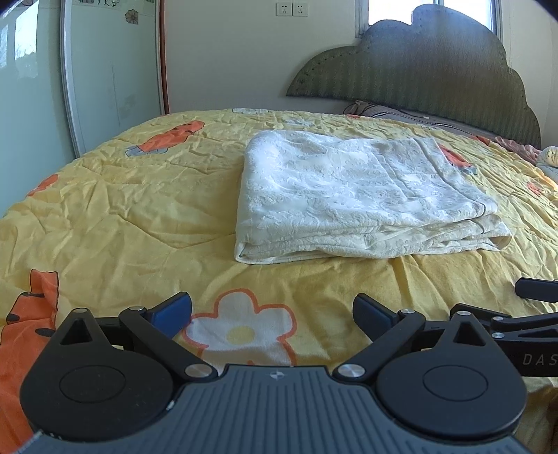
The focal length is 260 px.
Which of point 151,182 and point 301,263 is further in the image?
point 151,182

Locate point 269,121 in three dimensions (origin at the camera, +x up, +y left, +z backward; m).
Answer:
(0.266, 0.015, -0.572)

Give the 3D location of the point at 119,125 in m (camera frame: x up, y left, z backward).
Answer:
(0.482, 0.694, -0.931)

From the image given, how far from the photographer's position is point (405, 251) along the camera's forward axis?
0.600ft

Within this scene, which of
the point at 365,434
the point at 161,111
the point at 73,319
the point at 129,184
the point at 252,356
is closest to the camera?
the point at 365,434

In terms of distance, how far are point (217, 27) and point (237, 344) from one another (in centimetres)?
155.0

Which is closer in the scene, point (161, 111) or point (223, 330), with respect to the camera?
point (223, 330)

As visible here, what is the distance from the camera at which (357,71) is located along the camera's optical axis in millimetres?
1159

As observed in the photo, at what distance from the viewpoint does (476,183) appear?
34.3 cm

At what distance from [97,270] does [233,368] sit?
6.51 inches

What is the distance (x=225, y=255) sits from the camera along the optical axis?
0.621 ft

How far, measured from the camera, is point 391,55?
3.529ft

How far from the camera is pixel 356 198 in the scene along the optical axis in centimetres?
22.2

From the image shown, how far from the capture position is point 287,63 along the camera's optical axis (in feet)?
3.91

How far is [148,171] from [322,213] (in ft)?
0.84

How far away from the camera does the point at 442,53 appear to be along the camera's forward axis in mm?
1002

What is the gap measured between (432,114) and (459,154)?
3.490ft

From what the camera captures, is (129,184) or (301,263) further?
(129,184)

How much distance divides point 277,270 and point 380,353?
0.376 feet

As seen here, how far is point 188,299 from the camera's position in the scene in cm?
13.4

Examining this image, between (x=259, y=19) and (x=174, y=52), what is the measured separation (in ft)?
1.71

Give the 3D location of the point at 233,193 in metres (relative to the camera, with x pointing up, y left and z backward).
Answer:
(0.042, 0.043, -0.265)

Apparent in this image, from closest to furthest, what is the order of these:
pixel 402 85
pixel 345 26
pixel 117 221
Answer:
pixel 117 221 < pixel 345 26 < pixel 402 85
